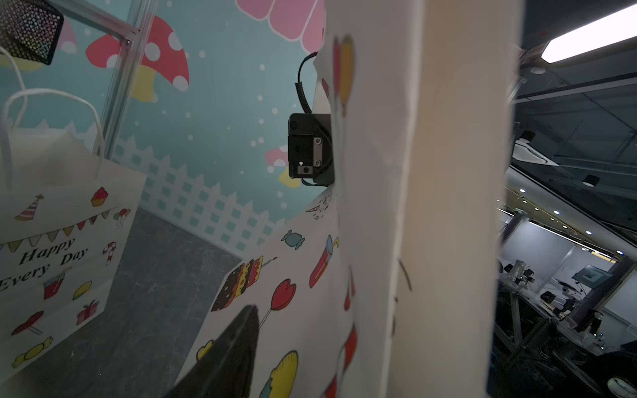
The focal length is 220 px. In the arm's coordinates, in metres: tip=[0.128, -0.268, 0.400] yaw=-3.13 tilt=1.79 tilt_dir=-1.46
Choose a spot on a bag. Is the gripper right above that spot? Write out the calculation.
Bag: at (69, 195)
Spot straight below the gripper: below the image
Gap right in the image ≈ -0.271 m
Gap up in the image ≈ 0.173 m
Image right, in the arm's axes = (cos(yaw), sin(yaw)) = (cos(-3.13), sin(-3.13)) = (-1.000, -0.012)
Image up, in the arm's axes = (-sin(yaw), cos(yaw)) = (0.012, -1.000)
Move = gap right × image right + gap up × image up = -0.271 × (-1.000, -0.012) + 0.173 × (0.012, -1.000) = (0.273, -0.170) m
New position = tip + move = (0.128, -0.268) + (0.273, -0.170) = (0.401, -0.438) m
Distance to move = √(0.273² + (-0.170)²) = 0.322 m
Lined up (within 0.02 m)? 0.322 ≥ 0.02, so no
